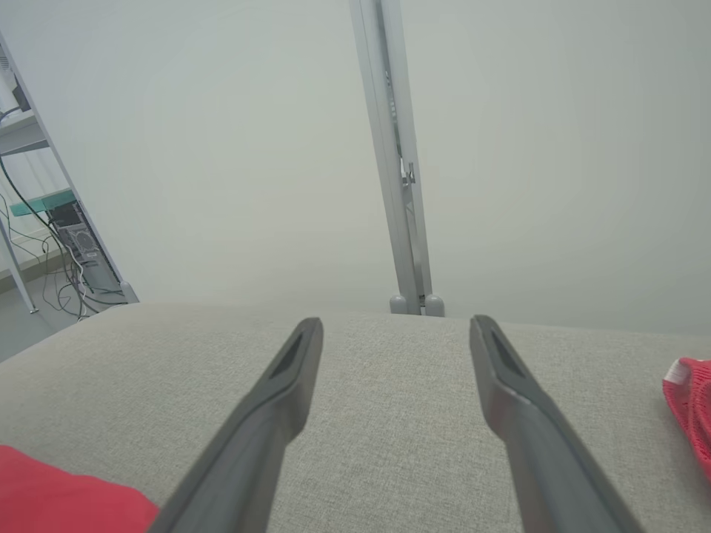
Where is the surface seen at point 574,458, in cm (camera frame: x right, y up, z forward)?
(4.0, -3.5, 6.0)

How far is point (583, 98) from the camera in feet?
1.552

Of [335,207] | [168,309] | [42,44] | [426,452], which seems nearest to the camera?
[426,452]

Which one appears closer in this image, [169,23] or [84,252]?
[169,23]

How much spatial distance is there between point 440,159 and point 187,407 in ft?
1.642

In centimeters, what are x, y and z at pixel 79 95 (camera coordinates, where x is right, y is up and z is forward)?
(-65.1, 40.4, 93.8)

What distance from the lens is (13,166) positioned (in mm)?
1379

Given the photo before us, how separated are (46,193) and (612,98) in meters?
1.732

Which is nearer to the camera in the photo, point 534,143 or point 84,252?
point 534,143

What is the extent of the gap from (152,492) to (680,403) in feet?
1.247

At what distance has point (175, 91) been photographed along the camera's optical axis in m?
0.799

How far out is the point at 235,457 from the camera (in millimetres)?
67

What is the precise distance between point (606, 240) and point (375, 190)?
1.274ft

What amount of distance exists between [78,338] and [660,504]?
2.257ft

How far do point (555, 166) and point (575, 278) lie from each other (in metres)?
0.182

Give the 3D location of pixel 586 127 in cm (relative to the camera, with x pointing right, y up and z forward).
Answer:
(31.6, 19.2, 48.3)

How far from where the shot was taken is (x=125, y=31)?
0.798 m

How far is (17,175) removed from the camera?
1.385 meters

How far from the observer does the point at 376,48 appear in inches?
23.48

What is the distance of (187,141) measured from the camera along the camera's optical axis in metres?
0.836

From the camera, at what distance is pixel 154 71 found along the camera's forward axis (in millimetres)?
805

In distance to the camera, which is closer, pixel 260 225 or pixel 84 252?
pixel 260 225

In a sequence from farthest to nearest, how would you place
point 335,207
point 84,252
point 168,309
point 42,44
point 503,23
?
point 84,252
point 42,44
point 335,207
point 168,309
point 503,23
